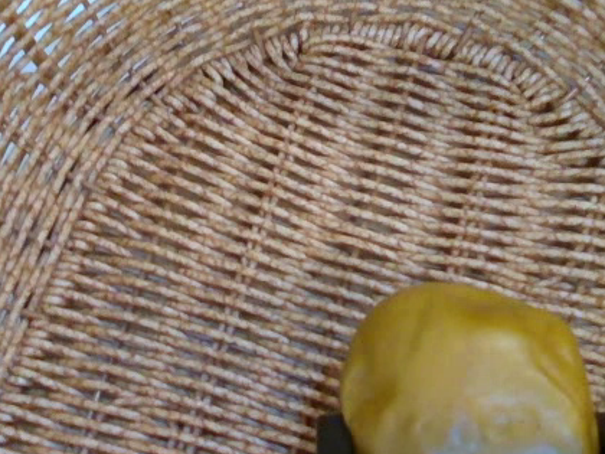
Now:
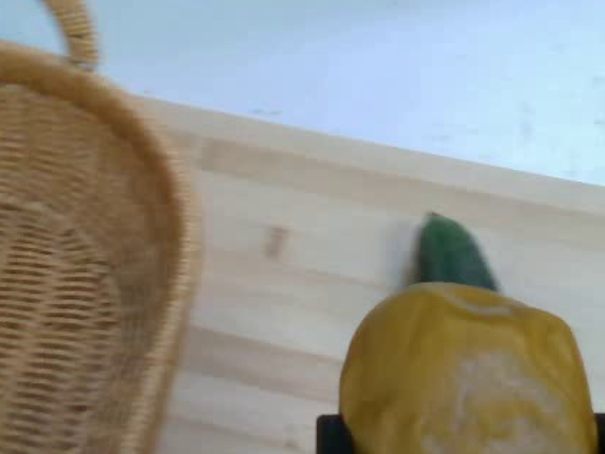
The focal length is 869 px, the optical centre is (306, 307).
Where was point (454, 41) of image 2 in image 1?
out of view
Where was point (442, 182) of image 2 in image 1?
out of view
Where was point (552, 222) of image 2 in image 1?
out of view
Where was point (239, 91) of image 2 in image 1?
out of view
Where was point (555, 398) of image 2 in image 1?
moved
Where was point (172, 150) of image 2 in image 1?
out of view
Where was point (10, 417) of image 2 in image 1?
hidden
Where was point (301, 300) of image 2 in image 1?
out of view
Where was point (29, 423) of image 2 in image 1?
out of view
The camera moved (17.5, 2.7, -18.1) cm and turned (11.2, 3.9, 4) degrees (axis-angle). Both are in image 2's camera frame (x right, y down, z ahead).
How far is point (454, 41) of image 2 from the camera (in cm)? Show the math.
In image 1: out of view, so can't triangulate
Estimated depth ≈ 54.5 cm
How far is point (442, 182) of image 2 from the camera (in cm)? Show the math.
In image 1: out of view, so can't triangulate
Estimated depth ≈ 47.6 cm
